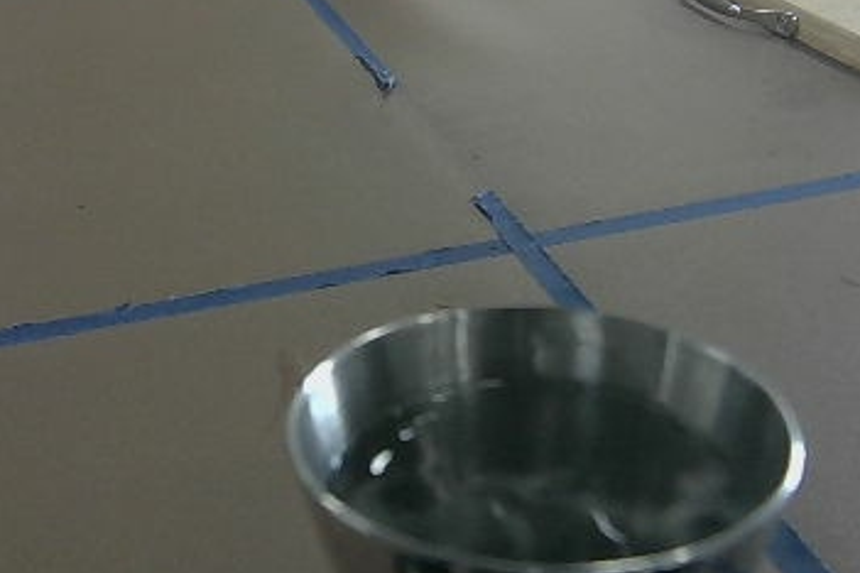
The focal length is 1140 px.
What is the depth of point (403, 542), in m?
0.16
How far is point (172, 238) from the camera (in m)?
0.40
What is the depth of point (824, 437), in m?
0.30
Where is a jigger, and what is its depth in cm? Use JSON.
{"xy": [552, 490], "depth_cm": 20.7}
